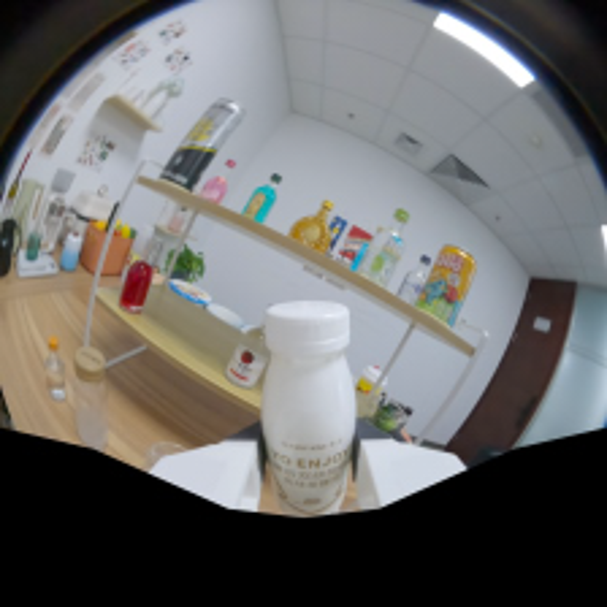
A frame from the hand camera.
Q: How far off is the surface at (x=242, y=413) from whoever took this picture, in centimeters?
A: 44.3 cm
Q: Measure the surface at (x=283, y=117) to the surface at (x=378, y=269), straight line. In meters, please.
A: 2.503 m
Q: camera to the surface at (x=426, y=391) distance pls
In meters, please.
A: 2.149 m
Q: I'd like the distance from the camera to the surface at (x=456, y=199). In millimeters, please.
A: 1940 mm
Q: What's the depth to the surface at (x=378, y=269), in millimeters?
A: 236 mm
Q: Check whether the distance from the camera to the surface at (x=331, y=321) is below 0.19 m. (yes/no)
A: yes
